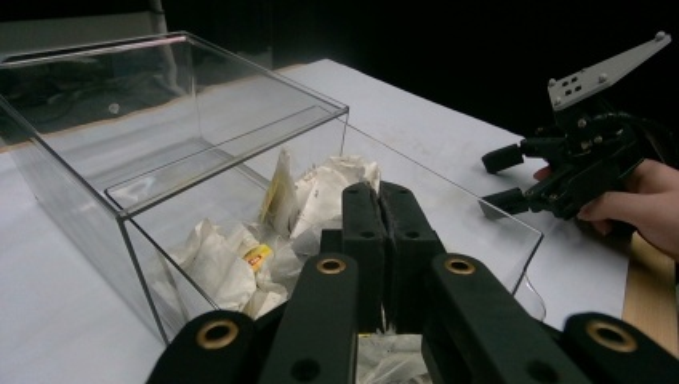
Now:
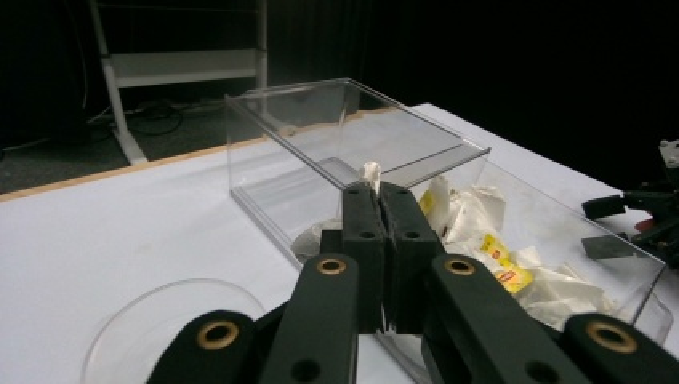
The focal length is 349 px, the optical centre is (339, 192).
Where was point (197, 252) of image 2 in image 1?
out of view
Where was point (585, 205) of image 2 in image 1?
[484, 159]
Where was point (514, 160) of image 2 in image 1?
[416, 115]
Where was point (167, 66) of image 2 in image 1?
[36, 40]
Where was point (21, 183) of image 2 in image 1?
out of view
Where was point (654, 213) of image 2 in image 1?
[549, 160]
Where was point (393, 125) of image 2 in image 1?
[246, 89]
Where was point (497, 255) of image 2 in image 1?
hidden
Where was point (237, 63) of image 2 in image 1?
[130, 31]
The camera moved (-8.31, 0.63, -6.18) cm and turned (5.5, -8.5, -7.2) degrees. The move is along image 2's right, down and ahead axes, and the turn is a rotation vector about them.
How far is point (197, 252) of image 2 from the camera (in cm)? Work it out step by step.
Match in image 1: out of view, so can't triangulate
Depth ≈ 30.3 cm
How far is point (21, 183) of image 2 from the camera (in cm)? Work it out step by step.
Match in image 1: out of view, so can't triangulate
Depth ≈ 131.3 cm
